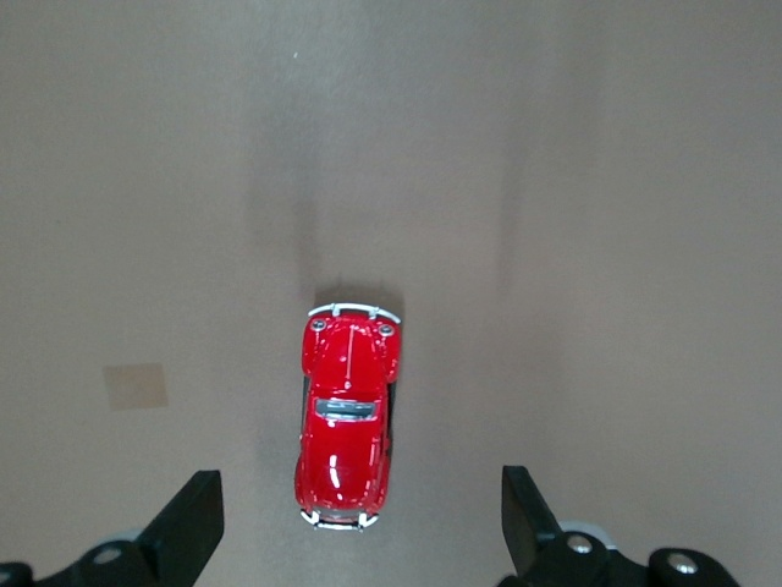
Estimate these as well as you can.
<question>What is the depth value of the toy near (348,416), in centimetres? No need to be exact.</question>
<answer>21 cm.</answer>
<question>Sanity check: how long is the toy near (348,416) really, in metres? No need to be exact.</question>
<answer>0.11 m.</answer>
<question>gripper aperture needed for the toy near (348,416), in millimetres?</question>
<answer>40 mm.</answer>
